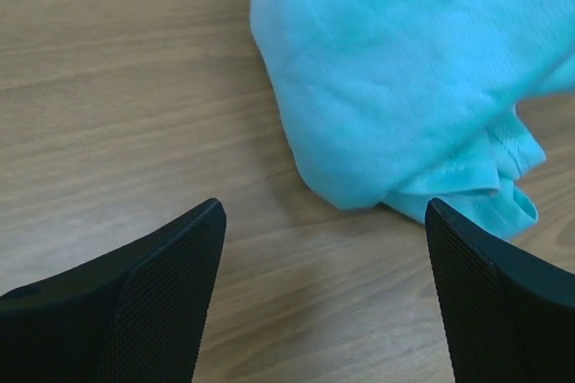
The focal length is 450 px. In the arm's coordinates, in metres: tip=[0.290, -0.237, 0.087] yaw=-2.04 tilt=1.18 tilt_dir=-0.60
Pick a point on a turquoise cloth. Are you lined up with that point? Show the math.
Turquoise cloth: pixel (423, 2)
Spot straight below the gripper: (286, 234)
Gap right in the picture ≈ 0.034 m
Gap up in the picture ≈ 0.075 m
Picture right, in the arm's axes = (cos(yaw), sin(yaw)) = (cos(-2.04), sin(-2.04)) = (-0.452, -0.892)
Picture up, in the arm's axes = (-sin(yaw), cos(yaw)) = (0.892, -0.452)
Move = gap right × picture right + gap up × picture up = 0.034 × (-0.452, -0.892) + 0.075 × (0.892, -0.452) = (0.052, -0.064) m
Goal = tip + move = (0.290, -0.237) + (0.052, -0.064) = (0.342, -0.301) m
Distance to move = √(0.052² + (-0.064)²) = 0.082 m
Lined up (within 0.02 m)? 0.082 ≥ 0.02, so no
